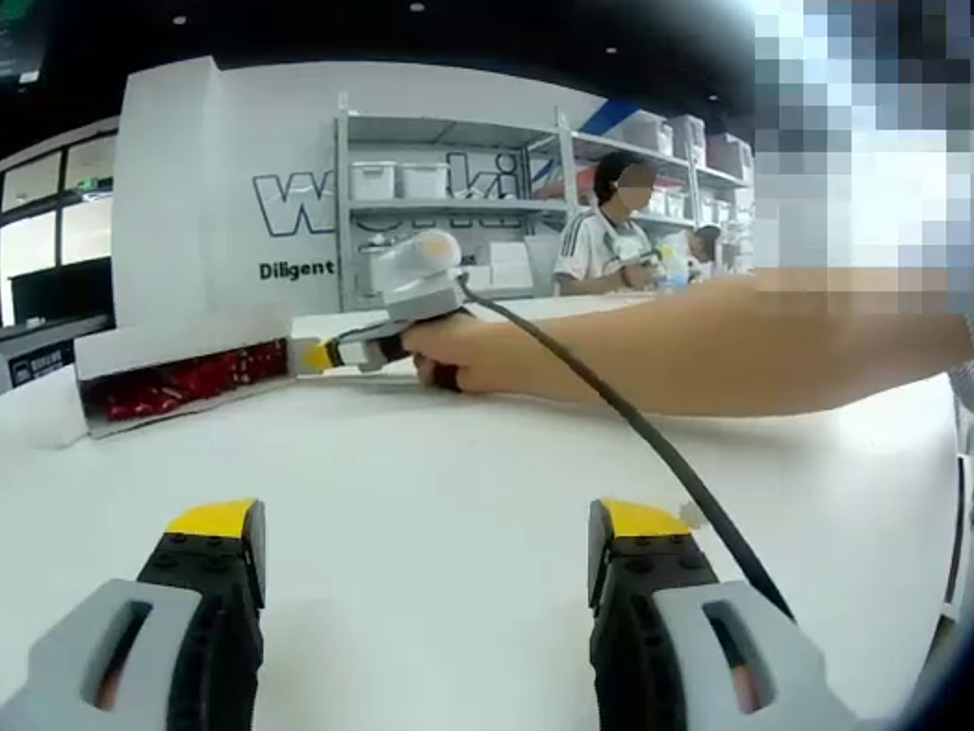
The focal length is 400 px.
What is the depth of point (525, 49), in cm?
263.5
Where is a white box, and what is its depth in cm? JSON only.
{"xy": [423, 180], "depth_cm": 218.9}
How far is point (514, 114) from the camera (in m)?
2.839
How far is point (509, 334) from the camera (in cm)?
32.2
